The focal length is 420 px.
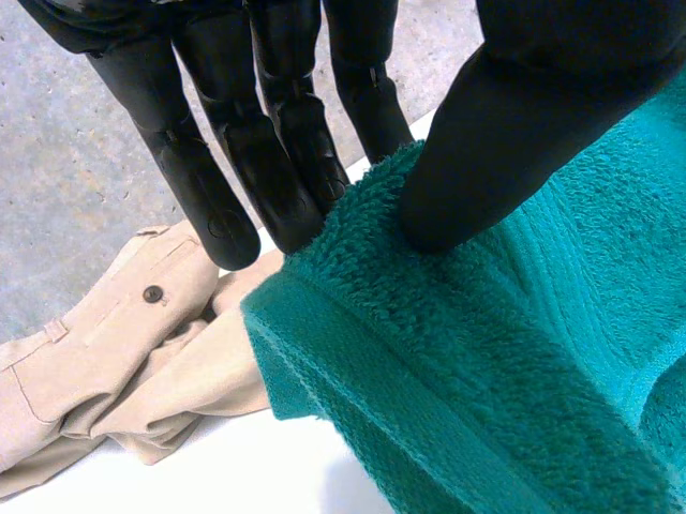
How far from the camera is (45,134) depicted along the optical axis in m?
0.542

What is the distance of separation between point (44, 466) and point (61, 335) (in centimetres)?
10.5

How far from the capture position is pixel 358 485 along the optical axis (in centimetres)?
20.5

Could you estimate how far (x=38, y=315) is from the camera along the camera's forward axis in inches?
23.10

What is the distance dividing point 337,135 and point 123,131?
12.48 inches

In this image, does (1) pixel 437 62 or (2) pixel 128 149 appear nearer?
(2) pixel 128 149

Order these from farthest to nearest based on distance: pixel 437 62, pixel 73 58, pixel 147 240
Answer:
pixel 437 62, pixel 73 58, pixel 147 240

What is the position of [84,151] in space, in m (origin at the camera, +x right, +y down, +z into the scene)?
(-0.351, -0.147, 0.563)

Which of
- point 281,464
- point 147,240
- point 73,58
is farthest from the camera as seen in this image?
point 73,58

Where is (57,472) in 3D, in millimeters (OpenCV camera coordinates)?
(-237, 176, 345)

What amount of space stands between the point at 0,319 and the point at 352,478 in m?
0.597

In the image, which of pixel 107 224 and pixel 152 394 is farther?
pixel 107 224

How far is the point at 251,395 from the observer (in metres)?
0.276

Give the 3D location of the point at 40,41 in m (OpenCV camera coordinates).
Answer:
(-0.377, -0.273, 0.518)

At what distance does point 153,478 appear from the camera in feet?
0.927

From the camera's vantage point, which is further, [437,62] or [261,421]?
[437,62]

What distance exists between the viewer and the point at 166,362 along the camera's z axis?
307mm

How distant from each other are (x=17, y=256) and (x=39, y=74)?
9.39 inches

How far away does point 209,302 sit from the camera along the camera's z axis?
1.284 feet

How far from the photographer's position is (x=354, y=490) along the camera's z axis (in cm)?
20.3

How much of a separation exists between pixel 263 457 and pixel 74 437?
0.565 feet

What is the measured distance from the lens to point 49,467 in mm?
340

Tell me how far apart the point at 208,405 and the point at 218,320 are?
0.209 feet
